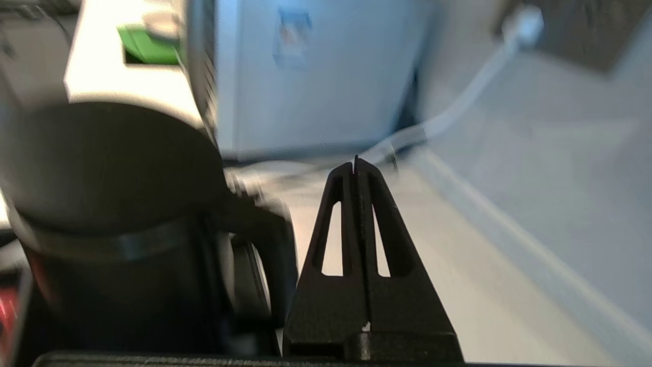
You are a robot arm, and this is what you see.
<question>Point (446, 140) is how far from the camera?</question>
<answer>Close to 23.0 inches.</answer>
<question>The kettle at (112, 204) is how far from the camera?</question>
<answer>Close to 6.7 inches.</answer>
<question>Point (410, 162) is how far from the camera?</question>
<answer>Close to 25.6 inches.</answer>
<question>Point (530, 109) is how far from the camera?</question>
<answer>Close to 17.3 inches.</answer>
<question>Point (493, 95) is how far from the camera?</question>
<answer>Close to 19.1 inches.</answer>
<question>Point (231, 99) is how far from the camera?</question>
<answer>Close to 18.0 inches.</answer>
